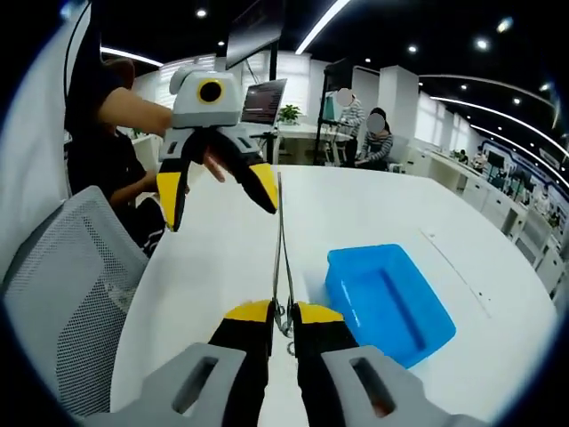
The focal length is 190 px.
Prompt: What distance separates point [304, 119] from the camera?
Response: Point [304, 119] is at a depth of 381.7cm.

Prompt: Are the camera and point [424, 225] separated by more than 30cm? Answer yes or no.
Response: Yes.

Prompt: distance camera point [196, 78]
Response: Point [196, 78] lies at roughly 13.6cm from the camera.

